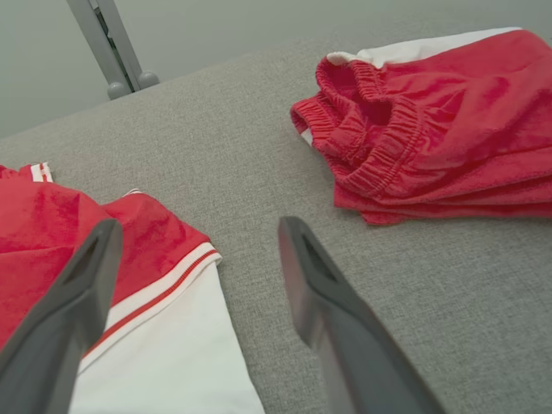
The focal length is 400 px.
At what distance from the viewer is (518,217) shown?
0.243m

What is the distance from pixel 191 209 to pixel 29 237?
11.2 cm

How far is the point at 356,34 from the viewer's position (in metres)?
0.433

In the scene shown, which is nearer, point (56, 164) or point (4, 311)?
point (4, 311)

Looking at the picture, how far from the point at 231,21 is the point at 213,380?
0.720 metres

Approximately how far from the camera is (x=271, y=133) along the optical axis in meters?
0.323

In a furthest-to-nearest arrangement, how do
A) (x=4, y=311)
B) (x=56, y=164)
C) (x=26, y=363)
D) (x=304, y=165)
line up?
(x=56, y=164) > (x=304, y=165) > (x=4, y=311) > (x=26, y=363)

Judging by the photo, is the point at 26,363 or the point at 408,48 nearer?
the point at 26,363

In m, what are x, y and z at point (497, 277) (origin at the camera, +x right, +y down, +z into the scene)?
(0.106, 0.035, 0.222)

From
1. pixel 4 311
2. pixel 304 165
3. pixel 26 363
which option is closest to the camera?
pixel 26 363

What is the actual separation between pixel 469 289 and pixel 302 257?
153 mm

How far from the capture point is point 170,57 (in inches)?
30.26

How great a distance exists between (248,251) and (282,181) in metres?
0.062

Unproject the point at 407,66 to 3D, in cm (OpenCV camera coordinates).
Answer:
(9.1, -9.9, 30.3)

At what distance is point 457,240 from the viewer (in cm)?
23.8

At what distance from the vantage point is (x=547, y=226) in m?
0.238

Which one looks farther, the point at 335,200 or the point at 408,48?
the point at 408,48

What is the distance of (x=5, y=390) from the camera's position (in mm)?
55

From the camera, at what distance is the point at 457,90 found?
0.273 m

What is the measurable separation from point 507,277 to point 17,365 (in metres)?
0.224

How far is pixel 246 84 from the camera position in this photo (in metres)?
0.393

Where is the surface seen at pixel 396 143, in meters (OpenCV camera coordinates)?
(0.061, -0.033, 0.227)

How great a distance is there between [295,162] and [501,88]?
124 millimetres
